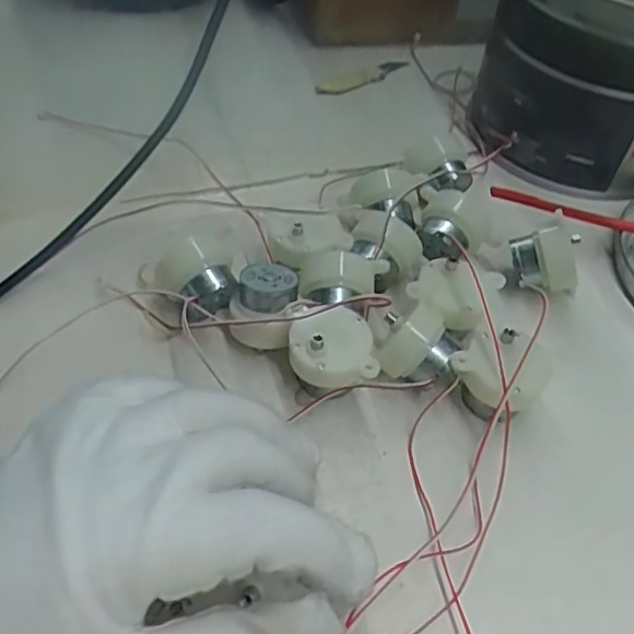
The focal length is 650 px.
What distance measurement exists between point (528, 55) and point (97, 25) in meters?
0.28

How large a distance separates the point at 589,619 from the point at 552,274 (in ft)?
0.48

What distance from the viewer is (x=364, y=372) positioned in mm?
245

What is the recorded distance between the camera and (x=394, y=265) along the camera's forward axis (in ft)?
0.97

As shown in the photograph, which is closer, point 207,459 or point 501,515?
point 207,459

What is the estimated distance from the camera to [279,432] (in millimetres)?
216

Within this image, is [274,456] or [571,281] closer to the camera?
[274,456]

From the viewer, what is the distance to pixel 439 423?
0.848 ft

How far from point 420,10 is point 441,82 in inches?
2.43

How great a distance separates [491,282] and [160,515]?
176 mm

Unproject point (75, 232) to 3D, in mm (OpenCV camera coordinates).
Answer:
(-107, -38, 291)

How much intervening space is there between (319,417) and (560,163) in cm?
20.8

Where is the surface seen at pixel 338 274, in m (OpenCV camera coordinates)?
(0.009, -0.017, 0.267)

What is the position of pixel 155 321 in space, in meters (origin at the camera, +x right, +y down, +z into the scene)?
(-0.069, 0.002, 0.279)

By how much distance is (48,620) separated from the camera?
0.510 ft

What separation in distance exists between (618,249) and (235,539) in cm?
25.6

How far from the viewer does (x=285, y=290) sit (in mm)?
262

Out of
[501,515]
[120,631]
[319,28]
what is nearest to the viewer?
[120,631]

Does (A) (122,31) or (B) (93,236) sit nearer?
(B) (93,236)

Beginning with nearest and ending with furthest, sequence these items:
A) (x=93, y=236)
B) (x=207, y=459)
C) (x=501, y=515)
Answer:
1. (x=207, y=459)
2. (x=501, y=515)
3. (x=93, y=236)

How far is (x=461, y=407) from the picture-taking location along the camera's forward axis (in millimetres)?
265

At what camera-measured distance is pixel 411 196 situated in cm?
31.6

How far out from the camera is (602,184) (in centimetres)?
35.4
